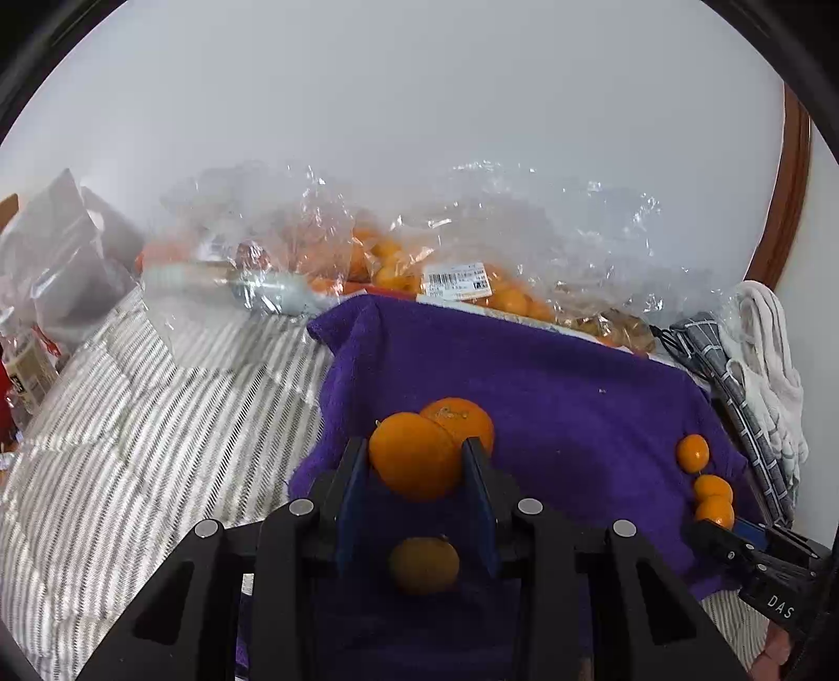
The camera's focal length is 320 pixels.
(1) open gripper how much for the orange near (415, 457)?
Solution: 2.9 centimetres
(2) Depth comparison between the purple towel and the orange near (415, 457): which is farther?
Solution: The purple towel
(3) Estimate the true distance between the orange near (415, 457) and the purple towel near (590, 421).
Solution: 16.7 centimetres
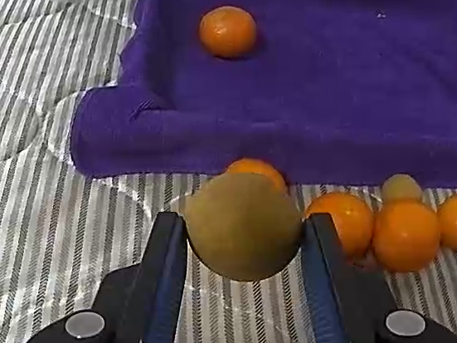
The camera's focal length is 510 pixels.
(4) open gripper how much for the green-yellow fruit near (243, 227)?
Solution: 2.7 centimetres
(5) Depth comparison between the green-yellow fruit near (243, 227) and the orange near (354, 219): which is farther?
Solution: The orange
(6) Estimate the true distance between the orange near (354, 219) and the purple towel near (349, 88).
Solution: 13.8 centimetres
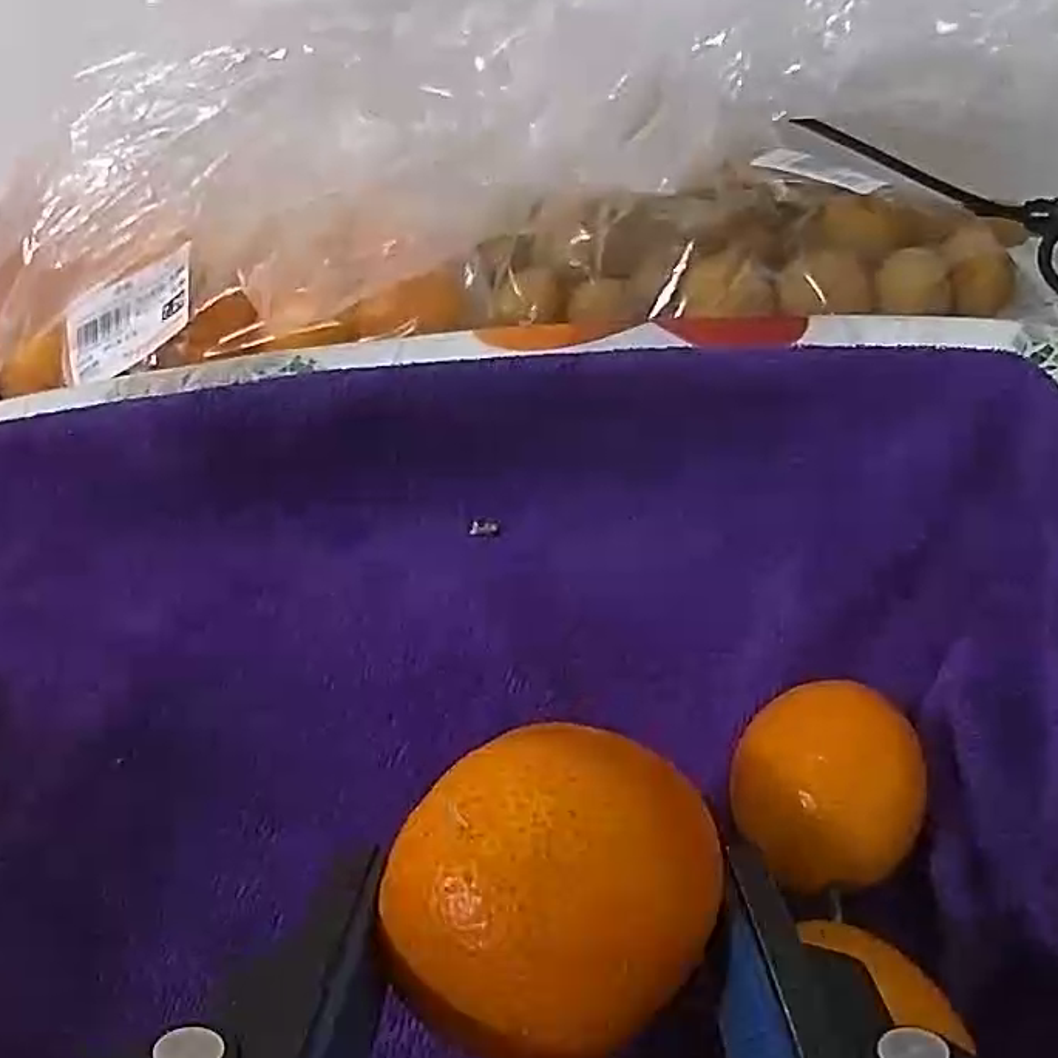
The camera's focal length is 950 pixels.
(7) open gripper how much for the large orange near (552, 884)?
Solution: 3.6 centimetres
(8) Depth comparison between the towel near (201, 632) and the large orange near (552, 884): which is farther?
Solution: The towel
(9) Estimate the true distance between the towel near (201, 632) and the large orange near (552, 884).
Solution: 14.1 centimetres
